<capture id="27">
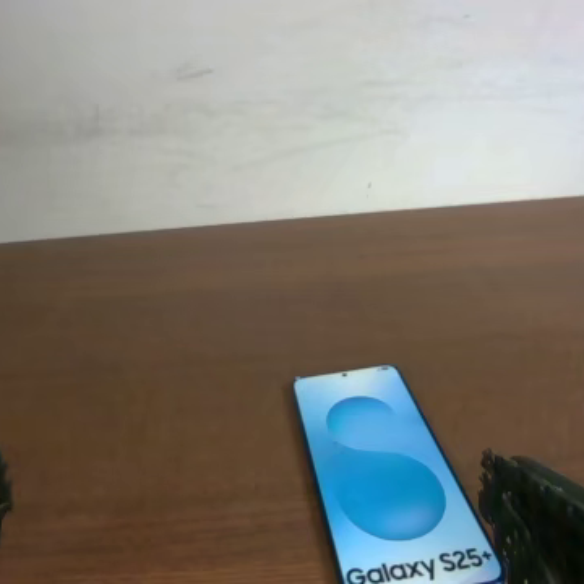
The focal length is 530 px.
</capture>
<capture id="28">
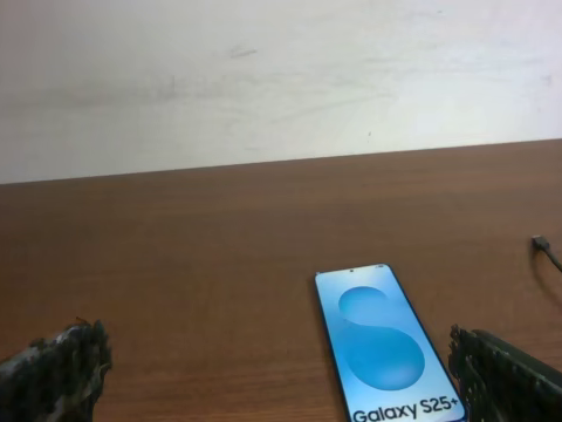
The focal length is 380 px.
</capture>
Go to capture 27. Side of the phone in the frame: right.
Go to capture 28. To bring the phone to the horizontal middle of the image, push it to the left.
